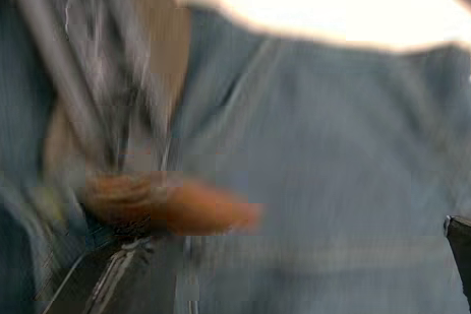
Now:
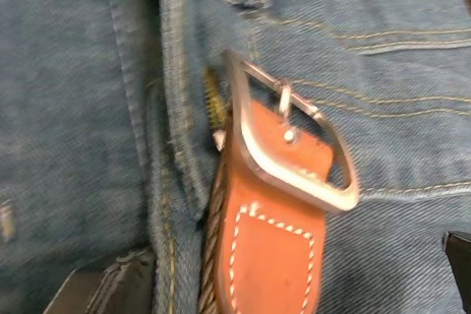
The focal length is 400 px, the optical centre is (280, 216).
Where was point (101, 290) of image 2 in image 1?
on the gripper
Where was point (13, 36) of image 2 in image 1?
out of view
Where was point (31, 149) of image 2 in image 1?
out of view
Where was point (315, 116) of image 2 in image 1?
out of view
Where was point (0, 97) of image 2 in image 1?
out of view
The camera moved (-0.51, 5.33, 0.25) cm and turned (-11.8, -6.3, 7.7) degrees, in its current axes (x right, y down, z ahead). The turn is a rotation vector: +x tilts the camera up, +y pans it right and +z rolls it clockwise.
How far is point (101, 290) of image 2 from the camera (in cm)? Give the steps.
Same point in image 1: it moves with the camera, so can't triangulate
Estimated depth: about 6.8 cm
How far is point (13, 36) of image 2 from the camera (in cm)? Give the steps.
Same point in image 1: out of view, so can't triangulate
Estimated depth: about 10.8 cm
